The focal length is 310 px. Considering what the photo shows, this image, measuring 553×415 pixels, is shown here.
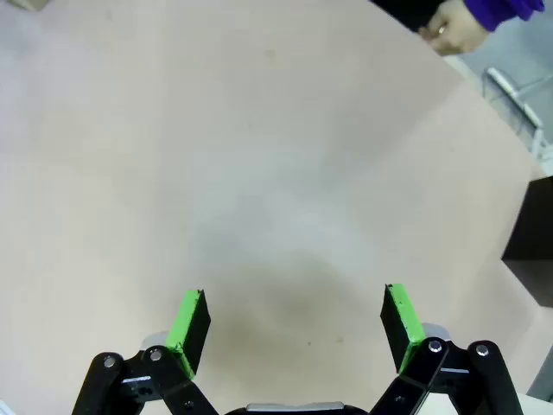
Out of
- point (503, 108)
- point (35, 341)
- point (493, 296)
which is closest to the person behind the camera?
point (35, 341)

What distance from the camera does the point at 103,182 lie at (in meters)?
0.237

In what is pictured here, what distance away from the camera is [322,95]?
0.877 ft

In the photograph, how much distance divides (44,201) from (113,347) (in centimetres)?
14.3

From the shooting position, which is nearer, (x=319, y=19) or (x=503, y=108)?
(x=319, y=19)

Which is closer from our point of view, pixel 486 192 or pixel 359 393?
pixel 359 393

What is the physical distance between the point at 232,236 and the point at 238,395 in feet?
0.446

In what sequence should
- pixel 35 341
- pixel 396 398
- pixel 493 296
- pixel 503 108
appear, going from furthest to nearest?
pixel 503 108, pixel 493 296, pixel 35 341, pixel 396 398

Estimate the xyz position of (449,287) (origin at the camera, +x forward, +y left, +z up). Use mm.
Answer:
(266, -166, -71)

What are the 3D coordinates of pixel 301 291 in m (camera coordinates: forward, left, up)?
(0.248, -0.020, -0.063)

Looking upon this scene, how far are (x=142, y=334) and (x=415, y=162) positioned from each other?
28.5cm

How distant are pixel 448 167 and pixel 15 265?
429 mm

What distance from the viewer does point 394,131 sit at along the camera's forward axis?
0.273m

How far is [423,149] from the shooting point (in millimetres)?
276

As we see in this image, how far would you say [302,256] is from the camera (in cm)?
25.1

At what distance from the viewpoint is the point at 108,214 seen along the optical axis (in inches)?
9.26

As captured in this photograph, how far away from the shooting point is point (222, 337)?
23.7 cm

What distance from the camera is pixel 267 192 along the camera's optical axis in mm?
253

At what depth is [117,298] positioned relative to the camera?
230 millimetres

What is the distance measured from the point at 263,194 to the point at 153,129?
11.0cm

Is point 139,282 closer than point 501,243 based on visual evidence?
Yes

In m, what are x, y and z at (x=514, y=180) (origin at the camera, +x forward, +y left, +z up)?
(0.290, -0.277, 0.039)

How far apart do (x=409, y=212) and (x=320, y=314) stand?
121mm
